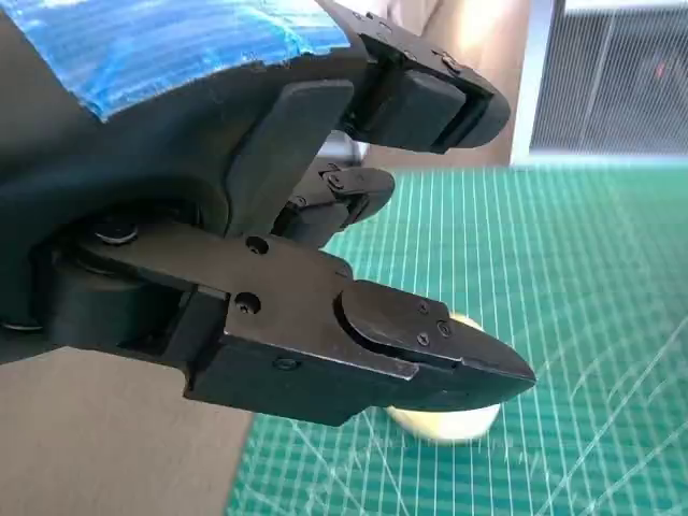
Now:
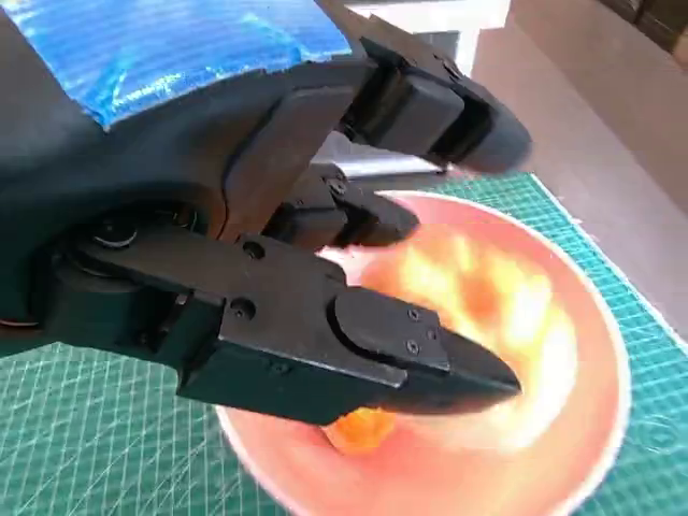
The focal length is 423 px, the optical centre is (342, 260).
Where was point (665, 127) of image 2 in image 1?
out of view
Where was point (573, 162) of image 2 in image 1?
out of view
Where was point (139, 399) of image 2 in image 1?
[568, 299]
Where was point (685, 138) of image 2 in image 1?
out of view
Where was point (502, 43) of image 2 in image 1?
out of view
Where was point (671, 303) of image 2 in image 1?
out of view
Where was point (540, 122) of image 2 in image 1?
out of view
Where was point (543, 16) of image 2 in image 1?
out of view
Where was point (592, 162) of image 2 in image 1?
out of view
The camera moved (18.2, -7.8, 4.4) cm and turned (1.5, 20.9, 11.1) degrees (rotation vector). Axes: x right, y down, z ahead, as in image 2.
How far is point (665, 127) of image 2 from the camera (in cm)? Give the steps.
Same point in image 1: out of view, so can't triangulate
Depth ≈ 163.5 cm
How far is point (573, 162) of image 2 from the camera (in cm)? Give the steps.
Same point in image 1: out of view, so can't triangulate
Depth ≈ 153.0 cm
